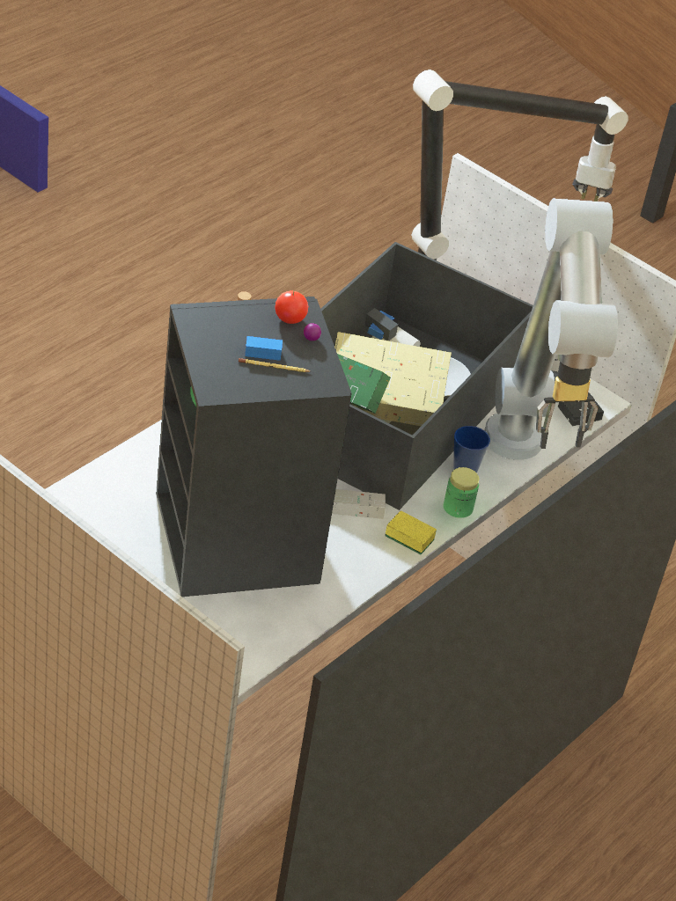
**Question:** Compare the depth of pixel 364,352 and the block at 263,347. Which is farther?
**Answer:** Pixel 364,352

**Question:** Compare the depth of pixel 362,261 and the sponge at 410,532. Which is farther?
**Answer:** Pixel 362,261

**Question:** Compare the depth of the jar at 461,493 and pixel 119,391. Which is farther?
**Answer:** Pixel 119,391

**Question:** Distance of pixel 86,552 from the lens (cm)?
**Answer:** Around 388 centimetres

**Question:** Let me know the depth of pixel 318,581. Measure in cm.
**Answer:** Around 405 centimetres

**Question:** I'm checking: pixel 564,364 further than 210 centimetres from the camera? (yes/no)
**Answer:** Yes

